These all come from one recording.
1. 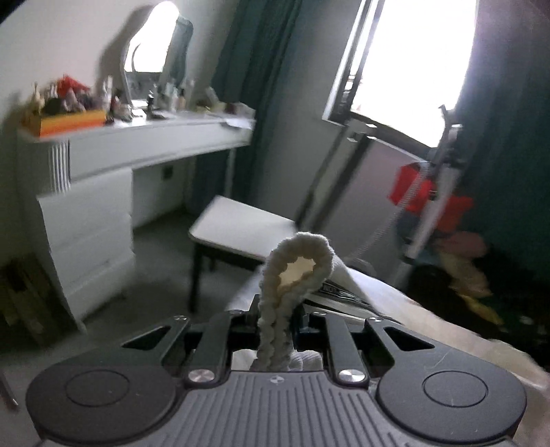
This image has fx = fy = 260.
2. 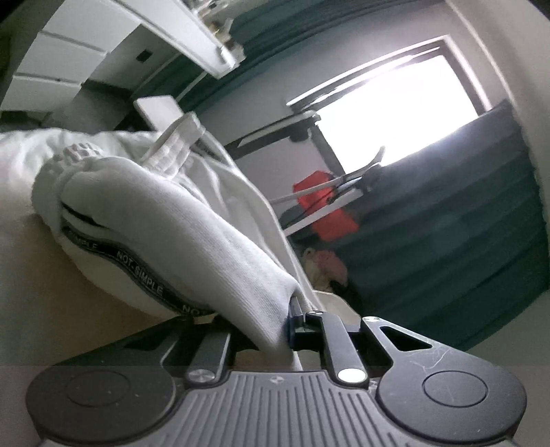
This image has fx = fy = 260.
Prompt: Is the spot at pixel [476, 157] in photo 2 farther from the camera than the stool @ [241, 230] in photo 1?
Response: Yep.

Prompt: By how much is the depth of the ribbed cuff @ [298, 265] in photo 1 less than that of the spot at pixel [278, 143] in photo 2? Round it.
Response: 1.50 m.

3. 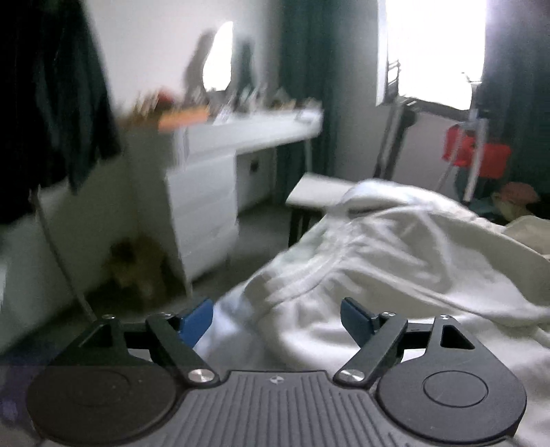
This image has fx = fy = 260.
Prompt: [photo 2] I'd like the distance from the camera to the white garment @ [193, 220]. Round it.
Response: About 0.09 m.

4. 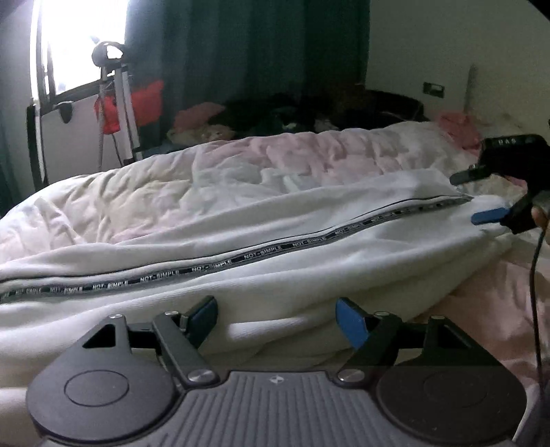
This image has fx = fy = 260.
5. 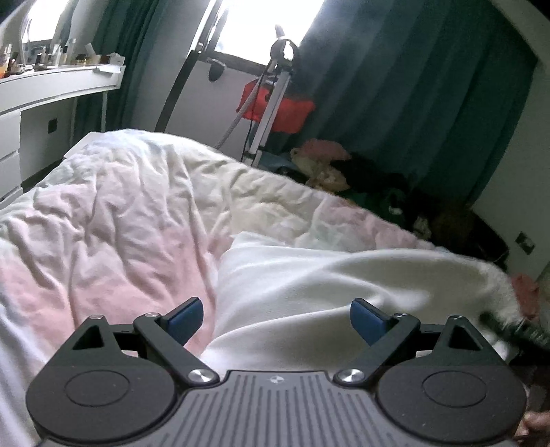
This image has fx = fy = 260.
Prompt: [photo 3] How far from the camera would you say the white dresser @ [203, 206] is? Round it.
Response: About 1.06 m.

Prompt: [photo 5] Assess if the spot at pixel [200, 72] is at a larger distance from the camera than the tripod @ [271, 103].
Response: Yep.

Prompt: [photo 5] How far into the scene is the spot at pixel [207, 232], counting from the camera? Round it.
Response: About 0.38 m.

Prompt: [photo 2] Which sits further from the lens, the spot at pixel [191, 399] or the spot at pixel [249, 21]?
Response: The spot at pixel [249, 21].

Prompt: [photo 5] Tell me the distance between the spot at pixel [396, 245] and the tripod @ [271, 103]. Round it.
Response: About 0.76 m.

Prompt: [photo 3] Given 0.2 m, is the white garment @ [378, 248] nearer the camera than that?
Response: Nope.

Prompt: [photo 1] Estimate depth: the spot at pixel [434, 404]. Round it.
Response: About 0.04 m.

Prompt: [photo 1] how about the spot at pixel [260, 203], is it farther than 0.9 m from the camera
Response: Yep.

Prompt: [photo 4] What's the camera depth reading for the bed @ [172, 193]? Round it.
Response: About 0.42 m.

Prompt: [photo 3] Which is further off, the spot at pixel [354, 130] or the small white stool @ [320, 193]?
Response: The spot at pixel [354, 130].

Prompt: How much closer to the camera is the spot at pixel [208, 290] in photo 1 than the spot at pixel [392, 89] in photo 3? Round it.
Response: 0.22 m.

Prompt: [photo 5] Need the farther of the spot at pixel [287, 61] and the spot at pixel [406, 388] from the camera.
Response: The spot at pixel [287, 61].

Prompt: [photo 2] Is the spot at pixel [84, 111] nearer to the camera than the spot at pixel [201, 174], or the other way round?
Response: The spot at pixel [201, 174].

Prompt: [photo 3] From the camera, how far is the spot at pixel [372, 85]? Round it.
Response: About 1.46 m.

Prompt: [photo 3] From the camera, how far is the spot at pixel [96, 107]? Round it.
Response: About 0.57 m.

